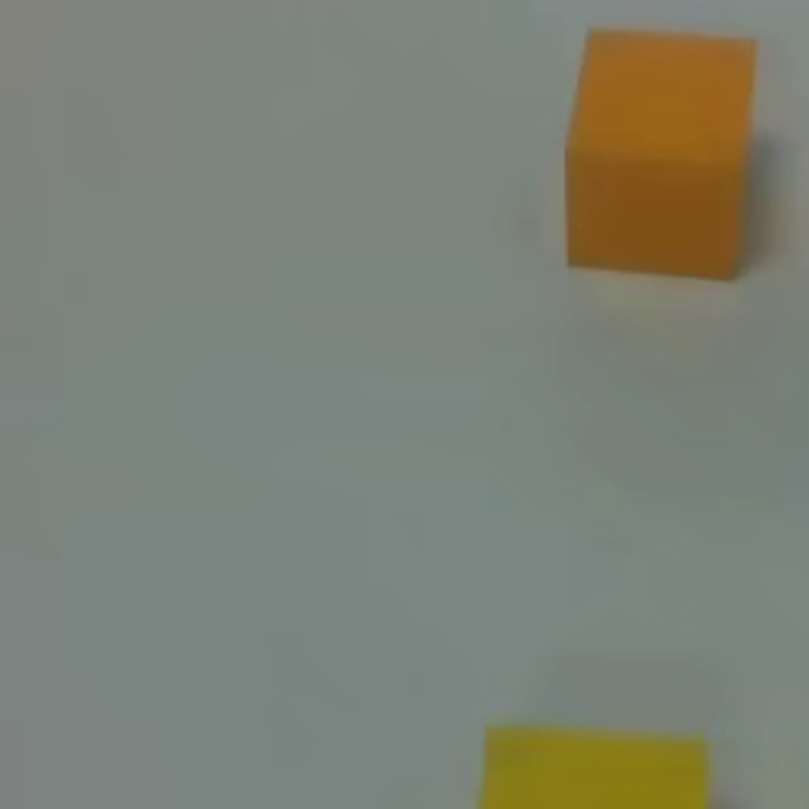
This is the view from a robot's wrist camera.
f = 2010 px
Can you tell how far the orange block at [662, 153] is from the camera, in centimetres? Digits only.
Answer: 37.0
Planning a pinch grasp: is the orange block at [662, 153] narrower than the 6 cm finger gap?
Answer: yes
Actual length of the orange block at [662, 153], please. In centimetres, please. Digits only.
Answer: 4.6
